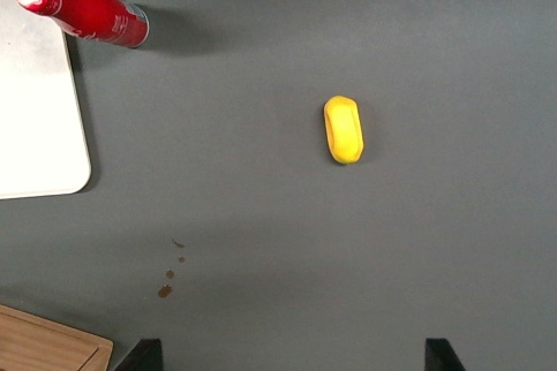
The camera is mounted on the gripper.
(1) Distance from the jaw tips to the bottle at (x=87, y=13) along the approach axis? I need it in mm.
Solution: Estimated 280 mm.
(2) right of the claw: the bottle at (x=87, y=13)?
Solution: No
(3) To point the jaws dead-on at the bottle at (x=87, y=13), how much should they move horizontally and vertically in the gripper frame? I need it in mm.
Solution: Go 205 mm left and 188 mm up.
